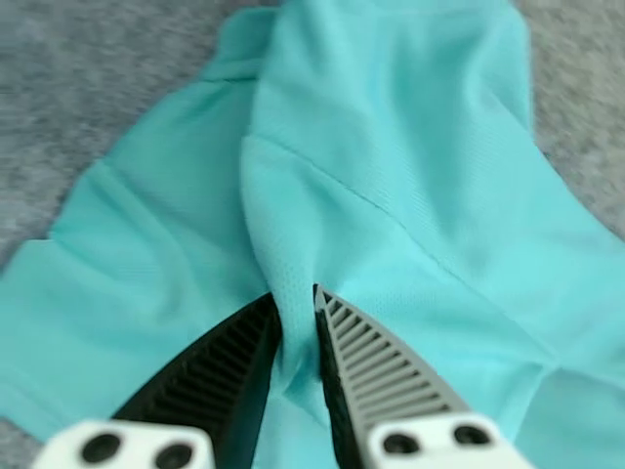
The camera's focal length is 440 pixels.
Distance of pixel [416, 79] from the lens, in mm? 153 millimetres
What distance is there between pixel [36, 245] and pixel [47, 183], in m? 0.022 metres
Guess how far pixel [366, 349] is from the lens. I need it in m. 0.100 metres
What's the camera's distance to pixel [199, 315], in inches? 6.0 inches
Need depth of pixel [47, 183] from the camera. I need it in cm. 15.3 centimetres
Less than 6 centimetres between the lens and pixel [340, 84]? No
